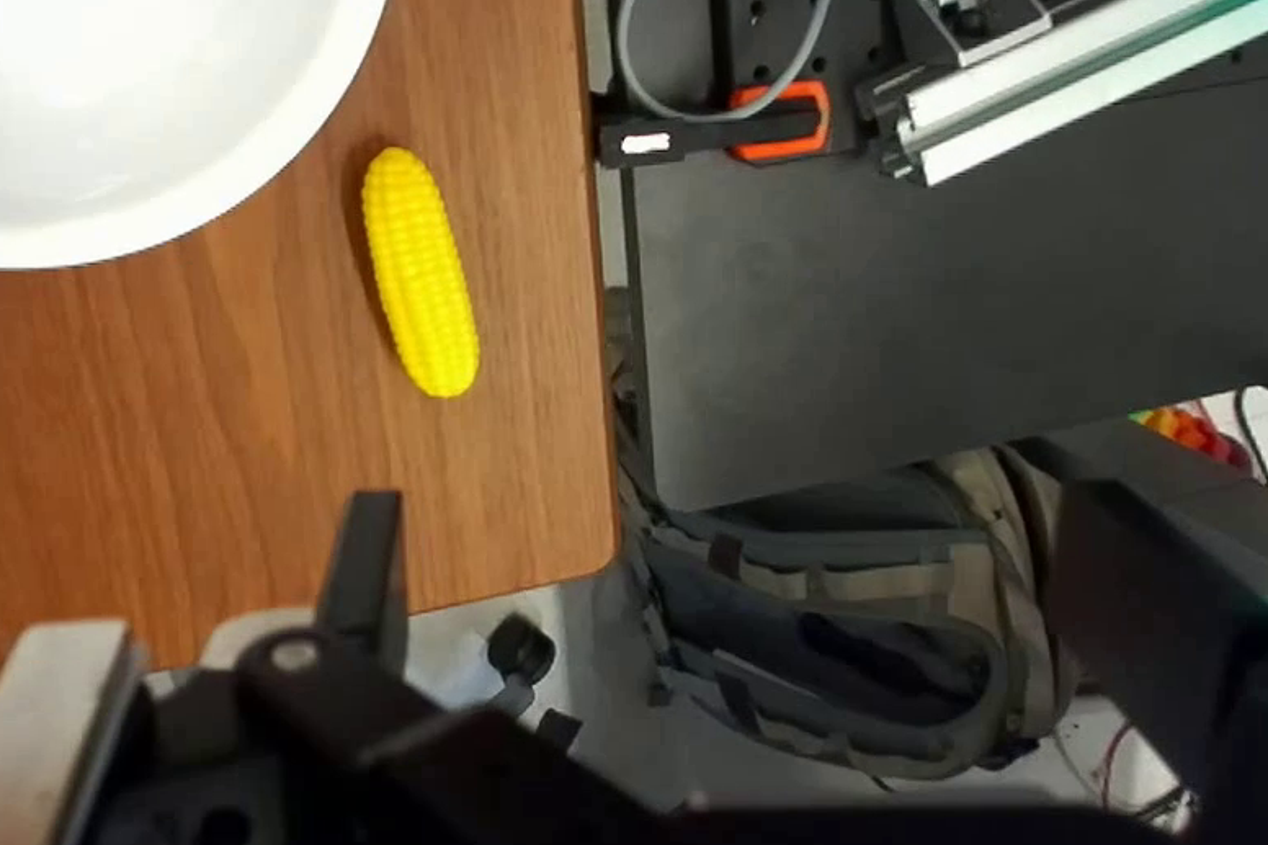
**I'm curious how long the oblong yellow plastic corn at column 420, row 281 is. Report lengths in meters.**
0.089m

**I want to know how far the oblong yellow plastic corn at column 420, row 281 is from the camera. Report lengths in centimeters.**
41.0cm

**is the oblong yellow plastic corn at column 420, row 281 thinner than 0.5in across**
no

